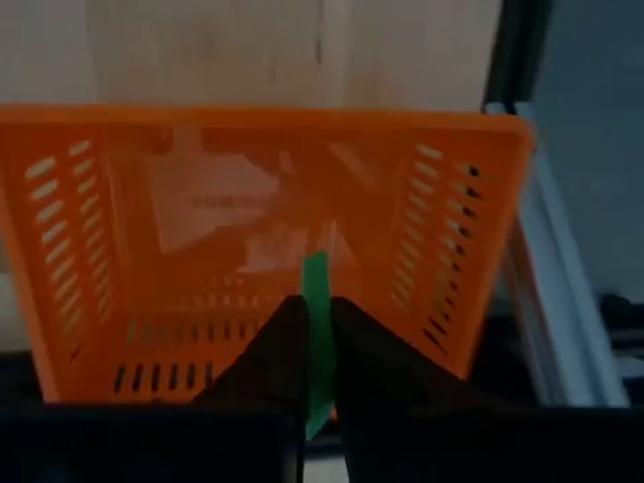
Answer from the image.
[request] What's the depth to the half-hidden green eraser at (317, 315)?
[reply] 9.7 cm.
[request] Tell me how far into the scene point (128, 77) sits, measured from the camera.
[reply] 15.4 cm.
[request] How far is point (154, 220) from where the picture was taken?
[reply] 17.7 cm.
